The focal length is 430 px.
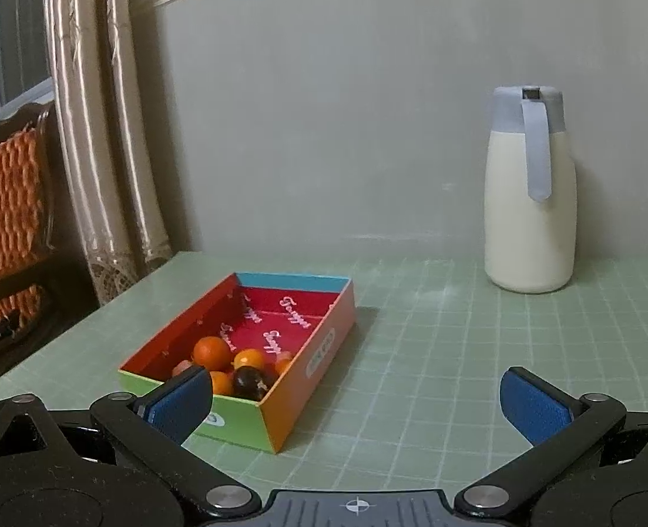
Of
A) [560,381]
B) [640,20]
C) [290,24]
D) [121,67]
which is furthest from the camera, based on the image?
[121,67]

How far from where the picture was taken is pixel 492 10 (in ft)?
1.779

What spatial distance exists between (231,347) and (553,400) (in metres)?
0.449

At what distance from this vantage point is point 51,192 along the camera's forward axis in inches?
33.38

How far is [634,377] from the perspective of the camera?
0.343 meters

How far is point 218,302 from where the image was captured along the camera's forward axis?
0.542m

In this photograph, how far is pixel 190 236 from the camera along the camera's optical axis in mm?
917

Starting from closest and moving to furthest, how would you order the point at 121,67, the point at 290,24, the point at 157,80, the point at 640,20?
1. the point at 640,20
2. the point at 290,24
3. the point at 121,67
4. the point at 157,80

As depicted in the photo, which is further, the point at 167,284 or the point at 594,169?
the point at 167,284

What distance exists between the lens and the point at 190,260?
32.53 inches

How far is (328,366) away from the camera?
0.449 meters

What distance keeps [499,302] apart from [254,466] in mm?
361

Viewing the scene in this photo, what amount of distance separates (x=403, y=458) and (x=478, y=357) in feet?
0.519

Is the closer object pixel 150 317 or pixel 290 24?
pixel 150 317

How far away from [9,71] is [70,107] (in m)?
0.798

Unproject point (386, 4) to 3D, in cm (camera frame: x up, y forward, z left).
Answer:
(40.4, 59.9, -9.1)

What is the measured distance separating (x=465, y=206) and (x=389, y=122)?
7.09 inches

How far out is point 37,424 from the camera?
70 millimetres

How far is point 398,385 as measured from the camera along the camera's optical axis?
413 mm

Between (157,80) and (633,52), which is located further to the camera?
(157,80)

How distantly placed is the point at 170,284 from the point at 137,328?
14.9cm

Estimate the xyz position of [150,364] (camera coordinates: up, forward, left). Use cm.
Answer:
(-10.4, 42.4, 18.1)

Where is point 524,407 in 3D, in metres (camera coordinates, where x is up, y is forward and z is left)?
(-0.040, 0.108, -0.055)
